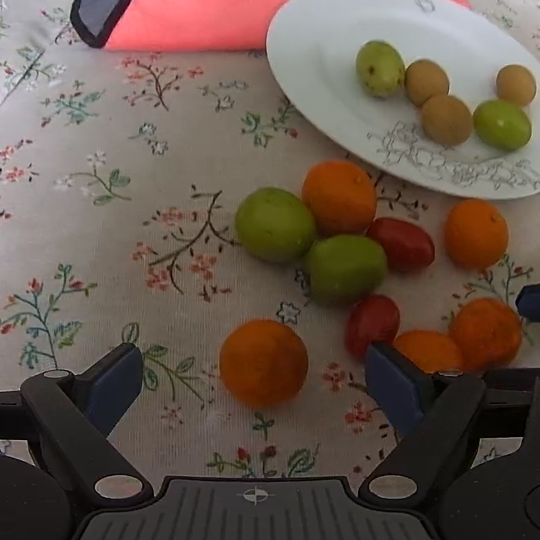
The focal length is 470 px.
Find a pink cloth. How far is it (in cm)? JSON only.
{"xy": [195, 0], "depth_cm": 27.7}
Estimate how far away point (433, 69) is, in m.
0.24
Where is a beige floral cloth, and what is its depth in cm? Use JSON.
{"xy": [38, 207], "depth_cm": 21.2}
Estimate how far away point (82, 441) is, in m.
0.07
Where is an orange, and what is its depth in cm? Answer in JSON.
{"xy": [261, 360], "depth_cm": 15.5}
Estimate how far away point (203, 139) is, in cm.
24.0
